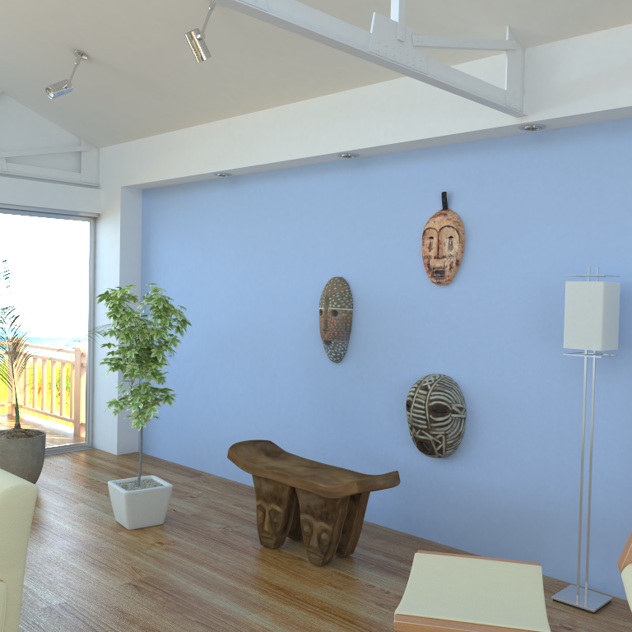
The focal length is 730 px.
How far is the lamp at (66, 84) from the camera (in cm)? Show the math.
Edges: (84, 52), (49, 98)
Real size ≈ 37.1 cm
Size in the image = √((84 − 49)² + (98 − 52)²) = 58 px
Depth = focal length × real size ÷ size in the image = 730 × 37.1 ÷ 58 = 466.9 cm
